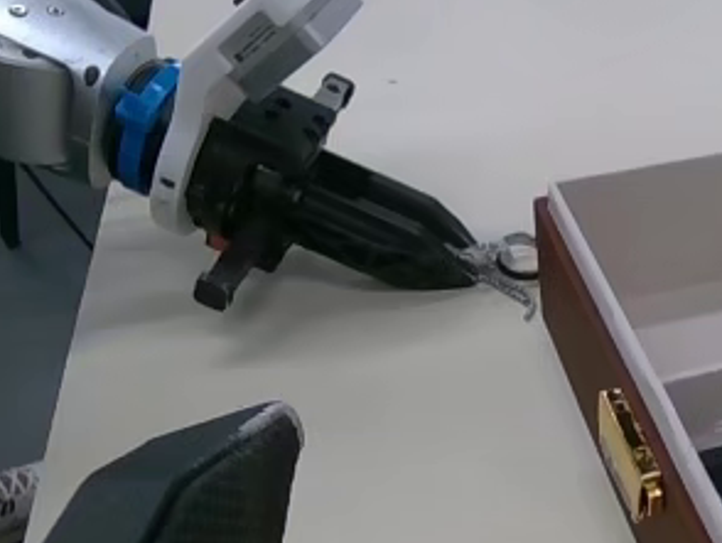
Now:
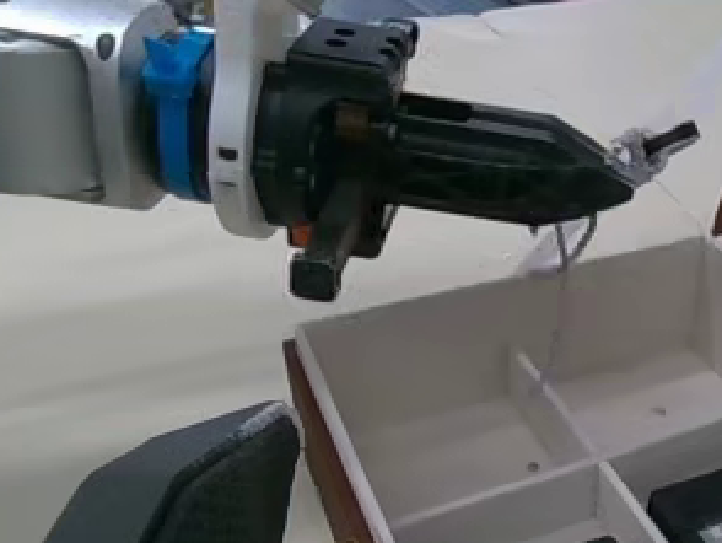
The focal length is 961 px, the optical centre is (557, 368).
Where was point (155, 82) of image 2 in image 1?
moved
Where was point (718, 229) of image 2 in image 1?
out of view
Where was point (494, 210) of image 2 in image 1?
moved
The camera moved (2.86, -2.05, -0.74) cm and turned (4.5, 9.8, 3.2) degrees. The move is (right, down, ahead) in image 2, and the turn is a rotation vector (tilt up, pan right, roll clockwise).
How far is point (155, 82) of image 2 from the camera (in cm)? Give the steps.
Same point in image 1: it moved, so can't triangulate
Depth ≈ 27.0 cm
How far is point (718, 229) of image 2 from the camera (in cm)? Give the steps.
Same point in image 1: out of view, so can't triangulate
Depth ≈ 37.6 cm
